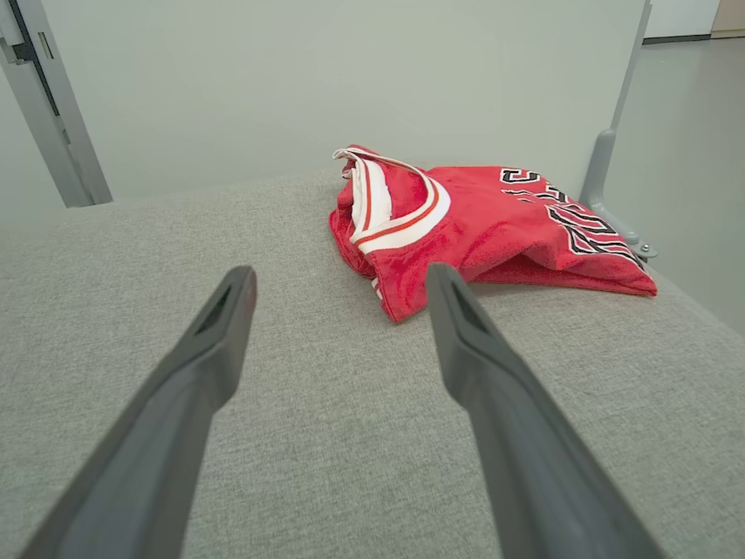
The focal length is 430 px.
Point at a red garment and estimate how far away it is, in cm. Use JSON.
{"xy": [483, 219], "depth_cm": 26.9}
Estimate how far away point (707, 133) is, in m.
1.759
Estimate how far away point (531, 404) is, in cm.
6.9
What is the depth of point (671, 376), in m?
0.218
